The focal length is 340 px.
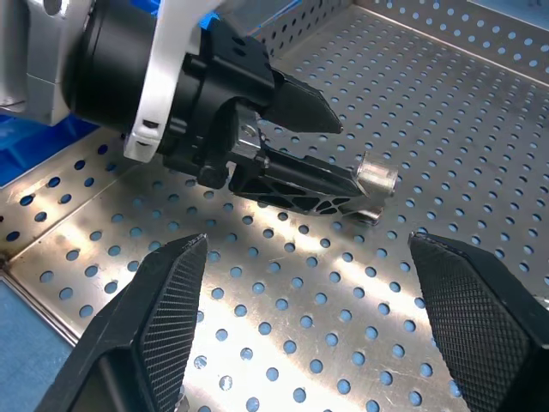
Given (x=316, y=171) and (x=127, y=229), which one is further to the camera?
(x=127, y=229)

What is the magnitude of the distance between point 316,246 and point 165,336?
0.147 metres

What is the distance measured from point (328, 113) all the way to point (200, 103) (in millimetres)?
106

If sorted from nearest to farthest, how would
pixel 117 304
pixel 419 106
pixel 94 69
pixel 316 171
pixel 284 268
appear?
pixel 117 304 < pixel 94 69 < pixel 316 171 < pixel 284 268 < pixel 419 106

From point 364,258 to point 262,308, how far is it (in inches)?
2.79

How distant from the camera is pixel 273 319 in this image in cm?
18.0

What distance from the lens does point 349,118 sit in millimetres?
281

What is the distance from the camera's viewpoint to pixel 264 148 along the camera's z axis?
14.3 cm

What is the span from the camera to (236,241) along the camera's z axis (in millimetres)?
203

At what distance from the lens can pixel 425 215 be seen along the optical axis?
232mm

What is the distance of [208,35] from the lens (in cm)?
13.4

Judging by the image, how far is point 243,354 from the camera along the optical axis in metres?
0.169

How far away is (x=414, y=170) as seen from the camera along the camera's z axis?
0.255m

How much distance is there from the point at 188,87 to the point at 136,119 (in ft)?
0.074

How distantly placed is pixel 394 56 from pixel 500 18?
0.105m

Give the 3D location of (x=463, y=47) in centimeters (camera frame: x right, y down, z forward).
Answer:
(21.4, -17.2, 36.2)

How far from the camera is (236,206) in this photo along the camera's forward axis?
0.216m

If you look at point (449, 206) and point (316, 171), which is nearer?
point (316, 171)

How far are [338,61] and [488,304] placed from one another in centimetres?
30.6

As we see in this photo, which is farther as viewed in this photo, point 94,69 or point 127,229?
point 127,229

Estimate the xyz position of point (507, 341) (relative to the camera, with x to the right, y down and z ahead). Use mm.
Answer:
(45, 25, 62)

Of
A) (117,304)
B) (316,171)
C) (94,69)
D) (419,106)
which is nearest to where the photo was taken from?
(117,304)

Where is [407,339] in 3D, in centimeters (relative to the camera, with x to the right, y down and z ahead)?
(7.6, 7.2, 18.1)
